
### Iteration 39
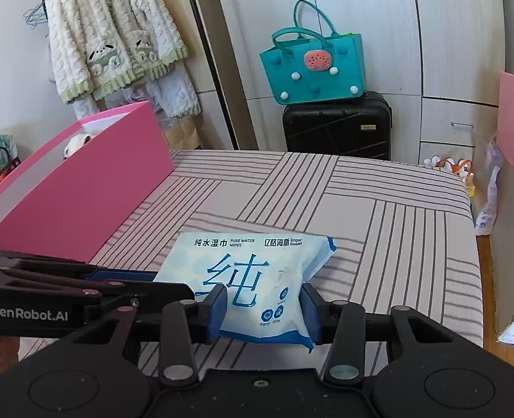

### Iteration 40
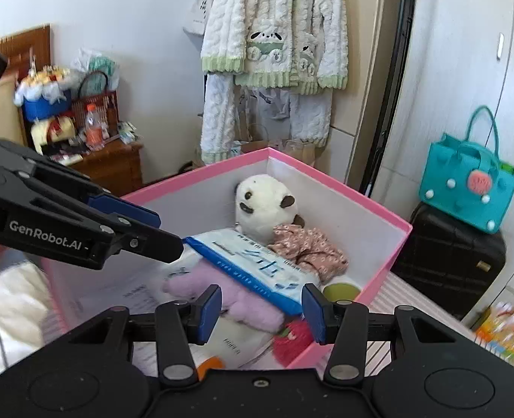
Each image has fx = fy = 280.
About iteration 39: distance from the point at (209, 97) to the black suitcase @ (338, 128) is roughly 28 inches
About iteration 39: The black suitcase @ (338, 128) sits 32 inches from the camera.
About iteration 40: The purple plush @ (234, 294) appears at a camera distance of 9 inches.
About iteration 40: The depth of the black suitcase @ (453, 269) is 28 inches.
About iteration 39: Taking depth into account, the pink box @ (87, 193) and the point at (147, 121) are 5 inches apart.
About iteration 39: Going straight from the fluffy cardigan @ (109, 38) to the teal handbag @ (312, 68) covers 29 inches.
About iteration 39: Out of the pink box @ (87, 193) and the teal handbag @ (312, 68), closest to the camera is the pink box.
